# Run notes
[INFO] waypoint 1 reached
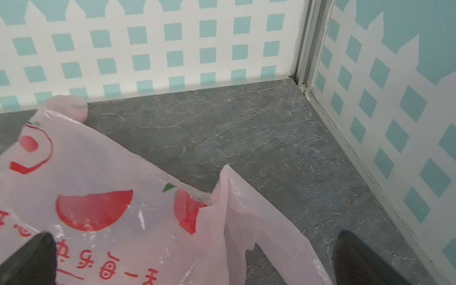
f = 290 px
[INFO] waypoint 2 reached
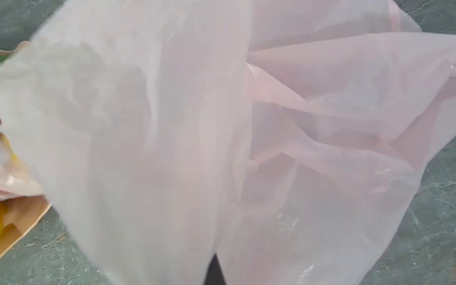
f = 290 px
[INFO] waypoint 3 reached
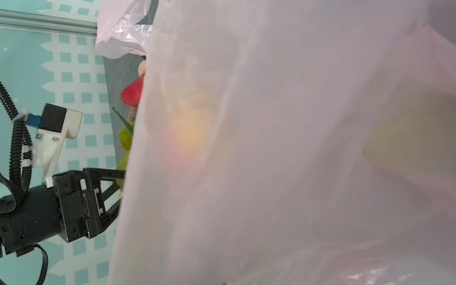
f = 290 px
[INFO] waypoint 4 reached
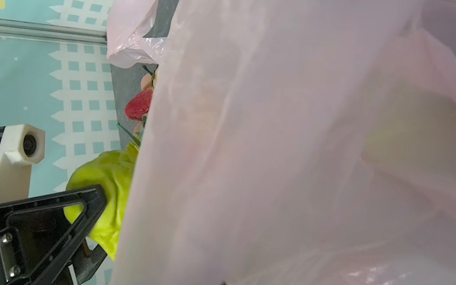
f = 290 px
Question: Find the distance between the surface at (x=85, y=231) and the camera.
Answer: Close to 21 centimetres.

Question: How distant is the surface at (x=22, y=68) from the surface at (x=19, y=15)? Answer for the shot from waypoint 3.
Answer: About 14 centimetres apart.

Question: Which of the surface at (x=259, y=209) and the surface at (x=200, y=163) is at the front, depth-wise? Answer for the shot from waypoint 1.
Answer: The surface at (x=259, y=209) sits closer.

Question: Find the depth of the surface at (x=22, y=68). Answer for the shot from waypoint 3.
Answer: The depth is 70 centimetres.

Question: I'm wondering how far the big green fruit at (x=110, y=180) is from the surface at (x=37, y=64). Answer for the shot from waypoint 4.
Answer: Approximately 71 centimetres.

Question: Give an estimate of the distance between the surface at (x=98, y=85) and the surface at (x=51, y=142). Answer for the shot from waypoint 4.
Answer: Best guess: 21 centimetres.

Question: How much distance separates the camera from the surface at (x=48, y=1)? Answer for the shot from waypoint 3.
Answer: Somewhere near 69 centimetres.

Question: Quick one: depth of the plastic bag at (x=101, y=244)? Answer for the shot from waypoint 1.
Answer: Approximately 24 centimetres.

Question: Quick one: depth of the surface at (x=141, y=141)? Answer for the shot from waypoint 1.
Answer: Its depth is about 42 centimetres.

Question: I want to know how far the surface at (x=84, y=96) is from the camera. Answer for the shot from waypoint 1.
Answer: The depth is 50 centimetres.

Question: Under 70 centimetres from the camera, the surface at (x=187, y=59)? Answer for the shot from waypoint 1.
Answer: Yes.

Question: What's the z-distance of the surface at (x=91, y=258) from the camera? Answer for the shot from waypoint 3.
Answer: Estimated at 72 centimetres.

